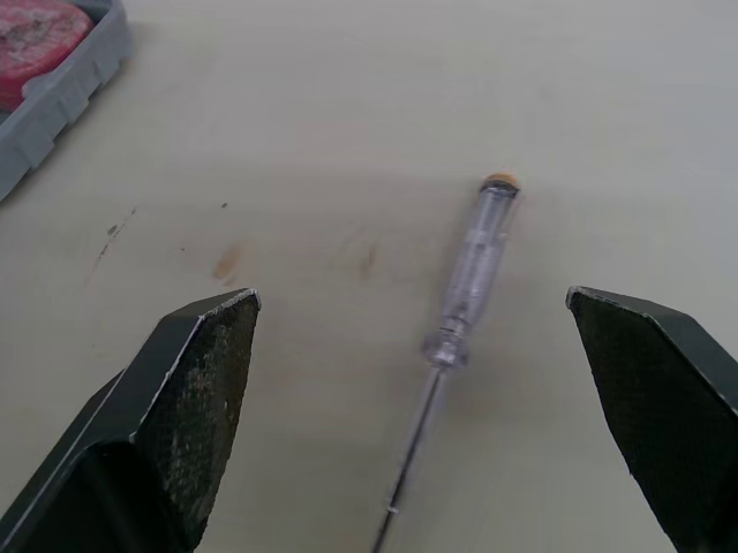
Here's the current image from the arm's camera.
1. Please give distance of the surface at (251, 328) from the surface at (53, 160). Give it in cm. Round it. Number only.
14
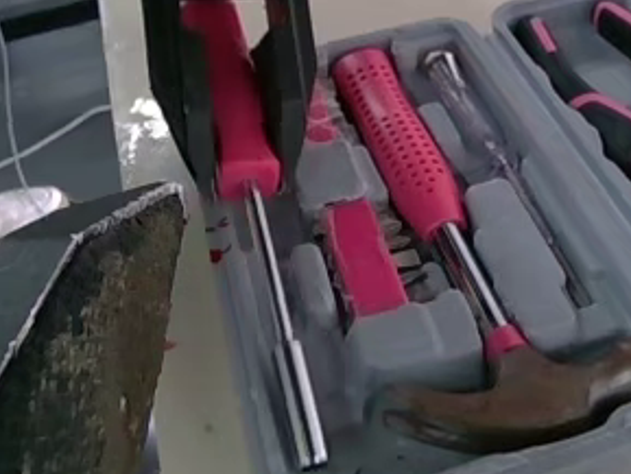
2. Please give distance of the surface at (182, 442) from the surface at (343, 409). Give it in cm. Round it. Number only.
5
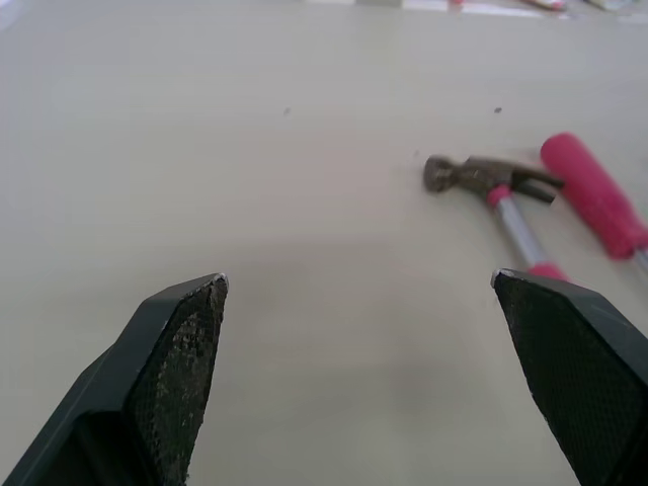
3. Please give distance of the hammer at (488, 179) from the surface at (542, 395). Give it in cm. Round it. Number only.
14
